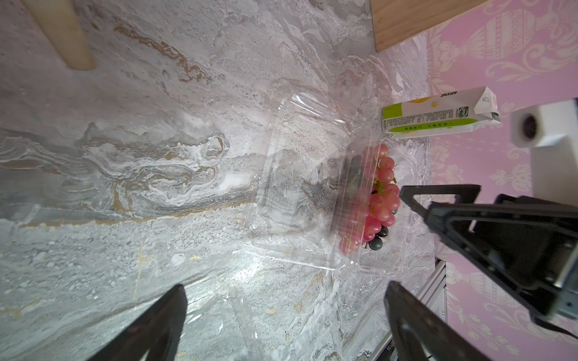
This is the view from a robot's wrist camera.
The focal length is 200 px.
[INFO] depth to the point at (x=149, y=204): 16.4 centimeters
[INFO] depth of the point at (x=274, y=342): 24.4 centimeters
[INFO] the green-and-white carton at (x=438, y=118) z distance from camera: 29.3 centimeters
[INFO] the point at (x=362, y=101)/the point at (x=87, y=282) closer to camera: the point at (x=87, y=282)
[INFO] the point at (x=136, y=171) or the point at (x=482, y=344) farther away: the point at (x=482, y=344)
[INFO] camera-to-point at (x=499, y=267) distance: 13.4 centimeters
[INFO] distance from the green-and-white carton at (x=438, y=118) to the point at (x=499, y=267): 22.4 centimeters
